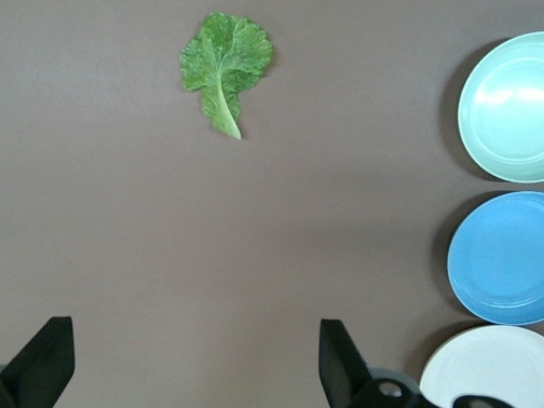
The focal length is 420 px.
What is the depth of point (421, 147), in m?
0.593
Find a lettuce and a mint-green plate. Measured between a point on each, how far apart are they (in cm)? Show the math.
Lettuce: pixel (225, 60), depth ≈ 57.9 cm
Mint-green plate: pixel (513, 94), depth ≈ 56.4 cm
Difference across the image ≈ 39.5 cm
Depth difference = 57.9 − 56.4 = 1.5 cm
Distance = √(difference across the image² + depth difference²) = √(39.5² + 1.5²) = 39.5 cm
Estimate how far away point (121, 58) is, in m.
0.597
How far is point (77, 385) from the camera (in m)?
0.686
